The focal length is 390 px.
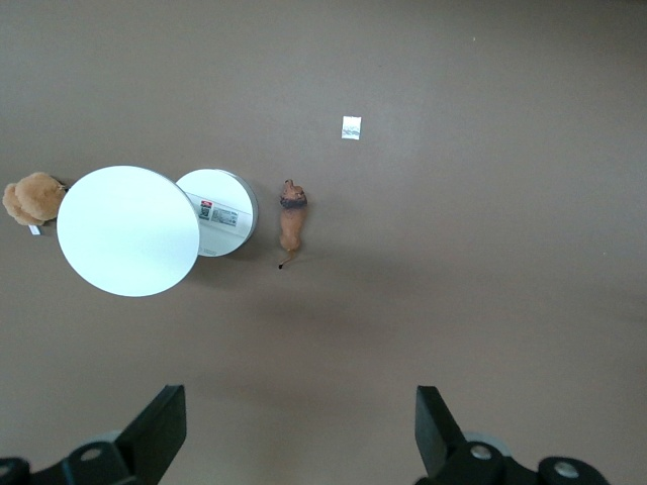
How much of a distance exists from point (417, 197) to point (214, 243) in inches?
11.18

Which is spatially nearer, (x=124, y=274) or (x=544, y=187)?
(x=124, y=274)

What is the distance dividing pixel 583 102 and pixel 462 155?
0.569 ft

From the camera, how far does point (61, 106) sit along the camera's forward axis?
1.737 ft

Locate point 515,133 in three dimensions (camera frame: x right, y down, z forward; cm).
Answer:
(25.6, -15.4, 53.0)

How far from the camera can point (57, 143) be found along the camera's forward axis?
1.766ft

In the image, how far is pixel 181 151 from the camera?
21.20 inches

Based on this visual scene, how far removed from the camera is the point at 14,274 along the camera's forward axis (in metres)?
0.574

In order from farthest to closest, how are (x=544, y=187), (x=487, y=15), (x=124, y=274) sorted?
(x=544, y=187) → (x=487, y=15) → (x=124, y=274)

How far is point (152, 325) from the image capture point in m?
0.586

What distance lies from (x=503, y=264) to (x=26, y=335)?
721mm

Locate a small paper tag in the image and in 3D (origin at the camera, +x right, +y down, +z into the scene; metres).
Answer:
(351, 128), at (0.033, -0.160, 0.531)

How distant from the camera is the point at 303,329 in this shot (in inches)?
22.99

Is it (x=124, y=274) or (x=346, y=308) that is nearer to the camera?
(x=124, y=274)

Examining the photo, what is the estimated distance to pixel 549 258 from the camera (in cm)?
56.0

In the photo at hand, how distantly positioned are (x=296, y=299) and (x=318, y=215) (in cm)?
12.8

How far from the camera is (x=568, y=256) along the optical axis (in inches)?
22.03

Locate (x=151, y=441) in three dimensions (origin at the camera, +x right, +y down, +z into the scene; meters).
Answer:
(-0.055, 0.061, 0.121)
